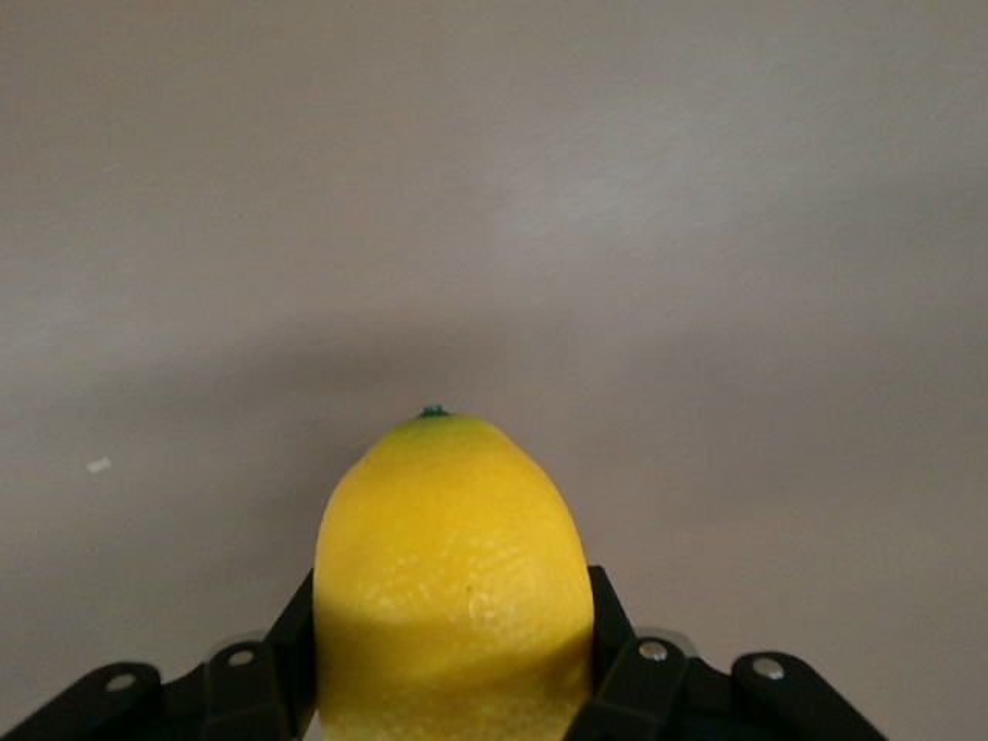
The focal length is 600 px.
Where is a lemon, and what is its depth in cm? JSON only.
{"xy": [454, 601], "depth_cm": 11.3}
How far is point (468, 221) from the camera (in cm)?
26.1
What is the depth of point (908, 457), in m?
0.284
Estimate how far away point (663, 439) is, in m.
0.278
